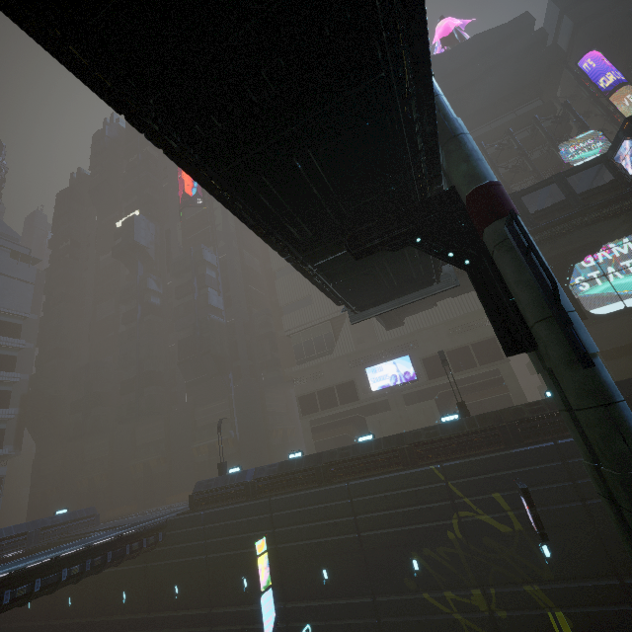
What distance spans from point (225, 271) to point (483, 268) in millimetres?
47959

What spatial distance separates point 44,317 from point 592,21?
310ft

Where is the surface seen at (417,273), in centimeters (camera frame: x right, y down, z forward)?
(439, -186, 1372)

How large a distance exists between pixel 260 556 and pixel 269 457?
21.9 metres

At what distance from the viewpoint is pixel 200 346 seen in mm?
44562

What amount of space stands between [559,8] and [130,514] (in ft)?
255

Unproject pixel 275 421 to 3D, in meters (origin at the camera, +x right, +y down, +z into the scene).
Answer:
(-5.91, 15.16, 45.56)

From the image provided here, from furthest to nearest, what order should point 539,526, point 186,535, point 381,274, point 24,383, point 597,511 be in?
point 24,383
point 186,535
point 597,511
point 539,526
point 381,274

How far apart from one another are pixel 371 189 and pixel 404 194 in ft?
3.62

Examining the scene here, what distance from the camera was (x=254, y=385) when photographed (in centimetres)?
4503

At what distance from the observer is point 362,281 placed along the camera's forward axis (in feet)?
43.9

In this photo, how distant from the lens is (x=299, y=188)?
26.1 ft

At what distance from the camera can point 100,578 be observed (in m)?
26.3

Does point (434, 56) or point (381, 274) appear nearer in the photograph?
point (381, 274)

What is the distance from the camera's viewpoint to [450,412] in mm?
32531

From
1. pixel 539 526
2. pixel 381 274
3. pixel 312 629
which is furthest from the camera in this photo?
pixel 312 629

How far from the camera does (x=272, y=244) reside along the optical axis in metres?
11.0

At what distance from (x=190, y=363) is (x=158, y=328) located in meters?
11.6

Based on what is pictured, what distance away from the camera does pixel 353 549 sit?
63.0 feet

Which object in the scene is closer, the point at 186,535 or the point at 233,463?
the point at 186,535

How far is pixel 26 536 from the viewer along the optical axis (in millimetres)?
28219

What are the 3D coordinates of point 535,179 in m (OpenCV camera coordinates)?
(20.78, -12.94, 29.89)

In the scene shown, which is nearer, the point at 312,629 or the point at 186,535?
the point at 312,629
